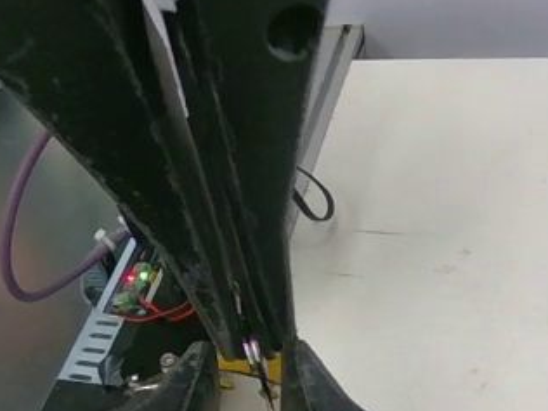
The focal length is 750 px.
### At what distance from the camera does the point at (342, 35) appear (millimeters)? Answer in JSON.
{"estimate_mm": 723}

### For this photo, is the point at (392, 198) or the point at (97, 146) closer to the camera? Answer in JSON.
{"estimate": "point at (97, 146)"}

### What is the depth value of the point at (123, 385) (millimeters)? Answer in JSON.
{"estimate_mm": 477}

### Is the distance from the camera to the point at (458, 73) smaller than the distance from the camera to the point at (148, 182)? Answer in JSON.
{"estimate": false}

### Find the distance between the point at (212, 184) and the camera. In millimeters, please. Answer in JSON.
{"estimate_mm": 120}

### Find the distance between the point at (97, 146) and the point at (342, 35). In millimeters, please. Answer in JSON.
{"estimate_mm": 640}

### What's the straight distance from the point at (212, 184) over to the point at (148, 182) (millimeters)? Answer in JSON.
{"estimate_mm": 11}

